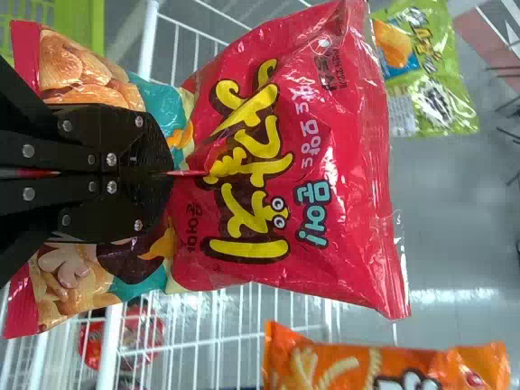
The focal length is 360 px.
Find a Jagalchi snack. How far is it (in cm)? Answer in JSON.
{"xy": [298, 363], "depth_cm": 34.3}
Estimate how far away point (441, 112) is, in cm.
37.9
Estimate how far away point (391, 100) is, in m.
0.383
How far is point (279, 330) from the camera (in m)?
0.379
